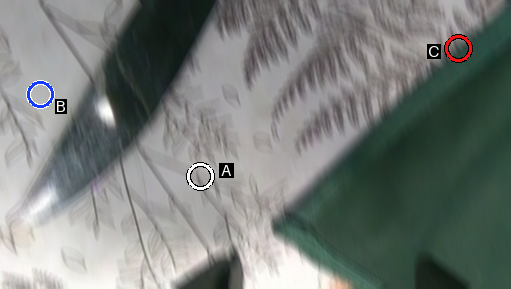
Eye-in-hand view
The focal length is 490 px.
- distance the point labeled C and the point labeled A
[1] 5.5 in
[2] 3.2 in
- [2]
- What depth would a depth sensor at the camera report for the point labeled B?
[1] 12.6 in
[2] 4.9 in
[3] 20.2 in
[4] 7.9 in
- [2]
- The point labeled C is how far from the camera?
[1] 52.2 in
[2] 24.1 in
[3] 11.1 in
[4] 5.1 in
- [4]
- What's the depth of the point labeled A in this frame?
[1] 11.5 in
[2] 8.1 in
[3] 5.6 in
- [3]
